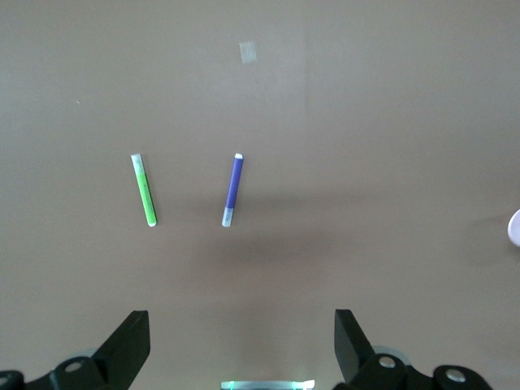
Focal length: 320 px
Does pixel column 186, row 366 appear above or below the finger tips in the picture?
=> below
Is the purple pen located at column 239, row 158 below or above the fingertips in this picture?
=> above
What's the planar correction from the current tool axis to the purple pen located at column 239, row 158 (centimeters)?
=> left by 2.9; up by 9.6
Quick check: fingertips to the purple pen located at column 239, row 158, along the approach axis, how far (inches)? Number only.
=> 14.8
